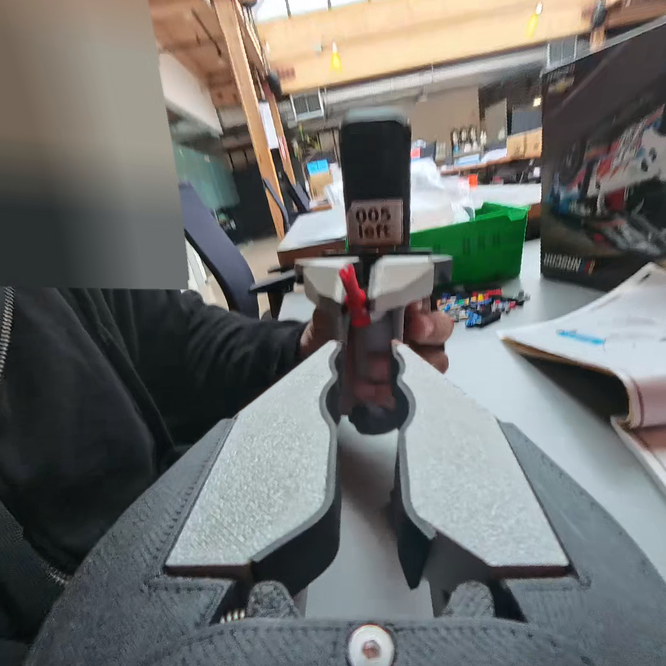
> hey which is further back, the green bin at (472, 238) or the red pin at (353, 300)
The green bin
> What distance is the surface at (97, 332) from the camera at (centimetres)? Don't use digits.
Thirty-one centimetres
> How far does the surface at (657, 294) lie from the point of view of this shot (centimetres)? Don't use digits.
Thirty-nine centimetres
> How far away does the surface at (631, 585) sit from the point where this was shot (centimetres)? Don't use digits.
Five centimetres
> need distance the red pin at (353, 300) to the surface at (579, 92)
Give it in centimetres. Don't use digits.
Fifty-one centimetres
